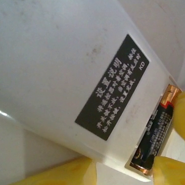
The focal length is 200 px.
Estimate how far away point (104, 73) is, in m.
0.07
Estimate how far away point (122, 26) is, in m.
0.07
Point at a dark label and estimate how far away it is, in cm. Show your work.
Pixel: (113, 86)
Edges: (90, 131), (139, 48)
Size in the image = sqrt((139 - 90)**2 + (131 - 48)**2) = 96 px
Physical size ~ 3.7 cm
Depth = focal length * physical size / size in the image = 200 * 3.7 / 96 = 7.7 cm
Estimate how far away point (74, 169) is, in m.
0.08
